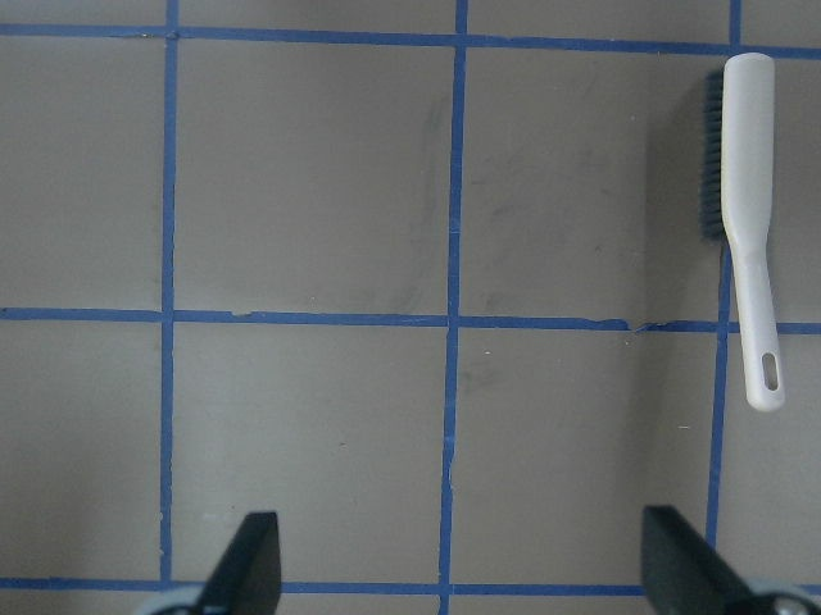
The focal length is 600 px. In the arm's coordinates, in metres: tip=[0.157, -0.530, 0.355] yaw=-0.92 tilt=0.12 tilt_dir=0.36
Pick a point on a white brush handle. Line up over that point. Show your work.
White brush handle: pixel (748, 108)
Going straight down, the gripper lands at: (417, 382)
Offset right in the picture ≈ 0.255 m
Offset up in the picture ≈ 0.212 m
Picture right, in the arm's axes = (cos(yaw), sin(yaw)) = (cos(-0.92), sin(-0.92)) = (0.606, -0.796)
Picture up, in the arm's axes = (-sin(yaw), cos(yaw)) = (0.796, 0.606)
Move = offset right × picture right + offset up × picture up = 0.255 × (0.606, -0.796) + 0.212 × (0.796, 0.606) = (0.323, -0.075) m
Target = tip + move = (0.157, -0.530) + (0.323, -0.075) = (0.480, -0.605) m
Distance to move = √(0.323² + (-0.075)²) = 0.332 m
Lined up already (within 0.02 m)? 0.332 ≥ 0.02, so no
